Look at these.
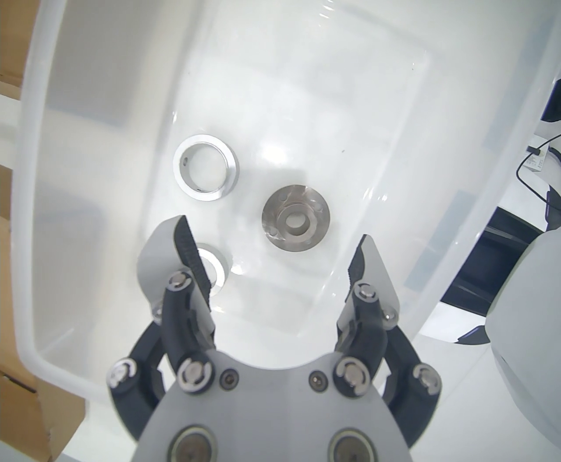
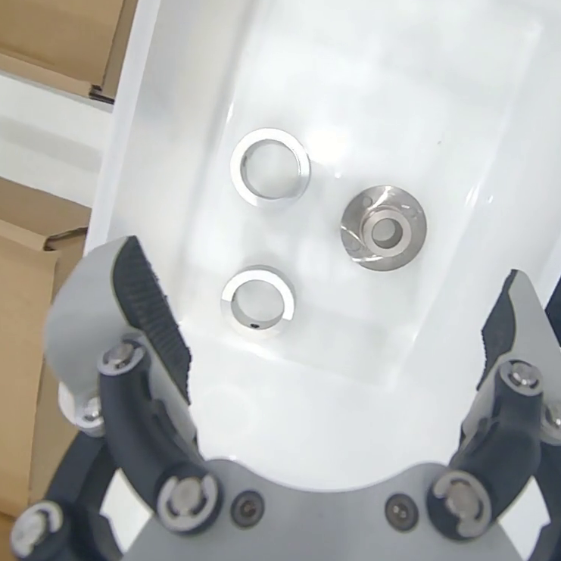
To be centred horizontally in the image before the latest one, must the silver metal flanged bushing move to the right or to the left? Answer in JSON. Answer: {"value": "right"}
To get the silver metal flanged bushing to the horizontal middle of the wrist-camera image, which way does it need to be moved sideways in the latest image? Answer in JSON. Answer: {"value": "left"}
